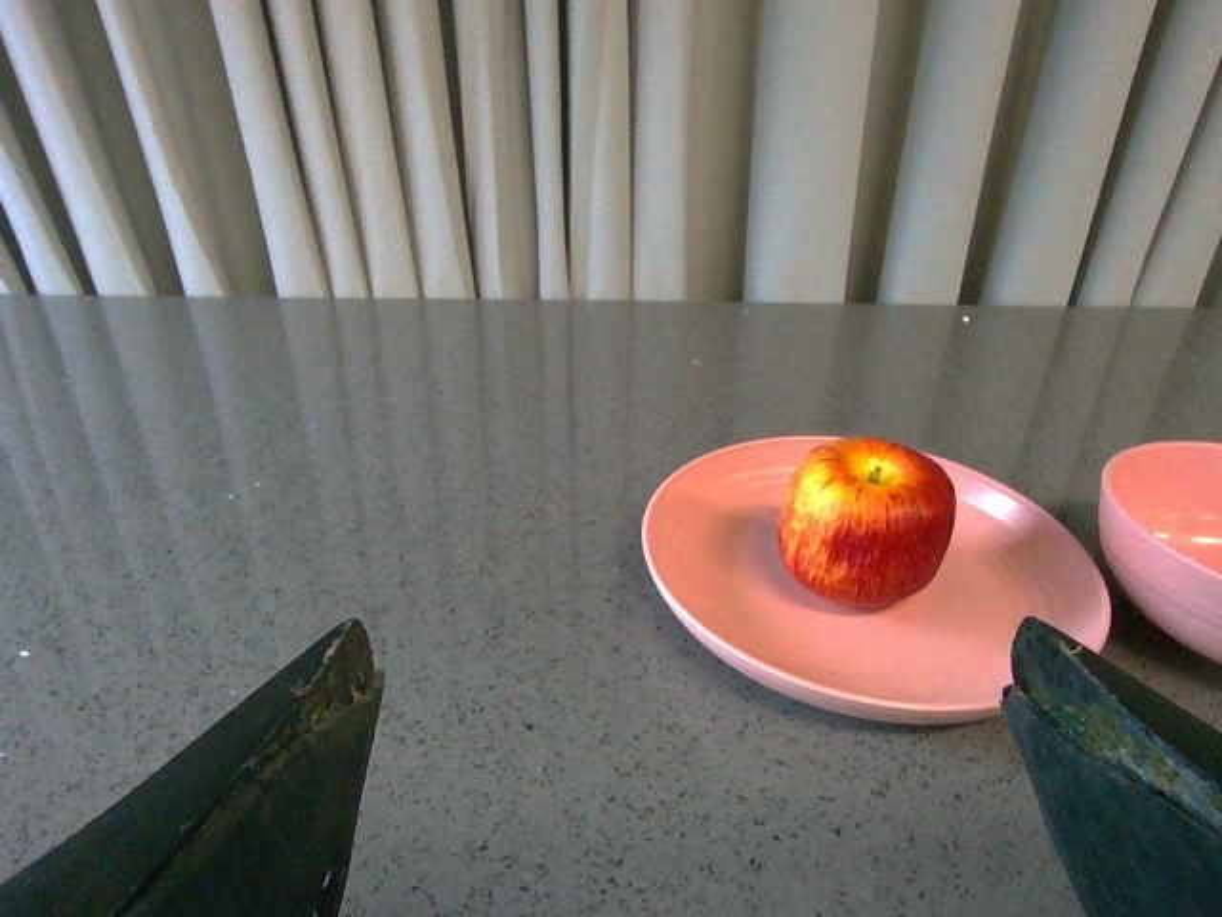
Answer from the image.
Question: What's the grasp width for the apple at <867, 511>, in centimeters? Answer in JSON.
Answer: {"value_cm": 6.8}

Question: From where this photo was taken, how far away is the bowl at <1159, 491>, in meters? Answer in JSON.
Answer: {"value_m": 0.363}

